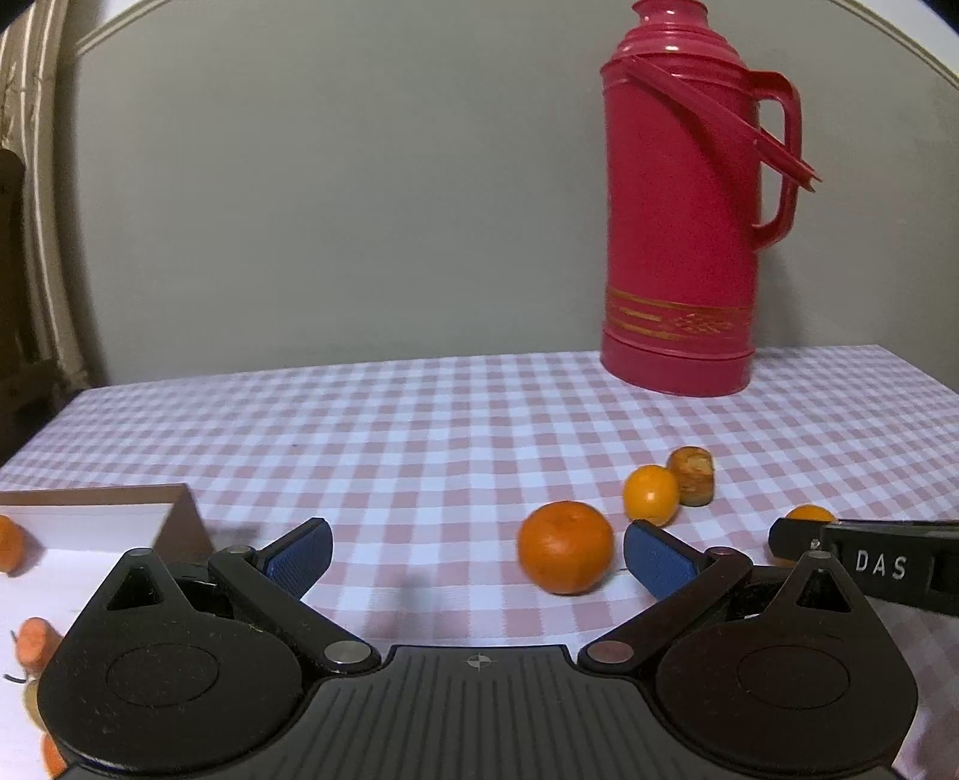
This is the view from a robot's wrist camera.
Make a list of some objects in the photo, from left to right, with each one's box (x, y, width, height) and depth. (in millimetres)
- orange fruit: [517, 501, 97, 94], 169 mm
- red thermos: [601, 0, 215, 397], 268 mm
- orange fruit: [623, 465, 57, 61], 206 mm
- brown nut: [667, 446, 48, 61], 222 mm
- orange fruit: [786, 504, 51, 18], 165 mm

